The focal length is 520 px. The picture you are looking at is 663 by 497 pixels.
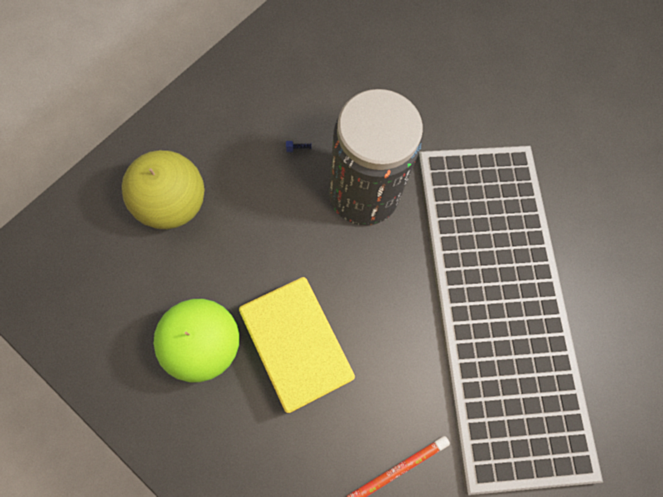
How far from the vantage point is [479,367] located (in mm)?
520

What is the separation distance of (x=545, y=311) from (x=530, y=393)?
0.085 m

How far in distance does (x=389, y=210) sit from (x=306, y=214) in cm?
9.3

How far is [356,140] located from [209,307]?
0.203 meters

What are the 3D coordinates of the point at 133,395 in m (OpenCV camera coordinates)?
(-0.196, 0.145, 0.514)

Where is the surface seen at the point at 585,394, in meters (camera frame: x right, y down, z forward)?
(0.258, 0.149, 0.531)

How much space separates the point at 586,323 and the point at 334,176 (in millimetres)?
309

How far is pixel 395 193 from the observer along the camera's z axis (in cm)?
50.7

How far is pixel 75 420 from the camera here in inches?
42.39

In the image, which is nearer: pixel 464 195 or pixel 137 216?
pixel 137 216

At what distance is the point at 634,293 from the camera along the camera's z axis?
56.5cm

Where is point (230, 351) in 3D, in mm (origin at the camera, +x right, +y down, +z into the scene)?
(-93, 95, 482)

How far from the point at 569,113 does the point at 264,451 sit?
519mm

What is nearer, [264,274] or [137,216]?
[137,216]

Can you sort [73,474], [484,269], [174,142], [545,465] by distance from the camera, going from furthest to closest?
1. [73,474]
2. [174,142]
3. [484,269]
4. [545,465]

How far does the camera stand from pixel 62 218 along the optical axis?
56.7 centimetres

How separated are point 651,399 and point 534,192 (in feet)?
0.799

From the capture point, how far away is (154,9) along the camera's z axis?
139.6 centimetres

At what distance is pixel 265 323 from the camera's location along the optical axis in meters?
0.502

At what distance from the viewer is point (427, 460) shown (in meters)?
0.506

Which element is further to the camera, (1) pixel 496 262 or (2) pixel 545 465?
(1) pixel 496 262

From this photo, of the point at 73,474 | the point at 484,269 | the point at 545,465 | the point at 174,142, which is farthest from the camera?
the point at 73,474

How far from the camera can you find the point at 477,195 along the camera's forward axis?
57.5 centimetres
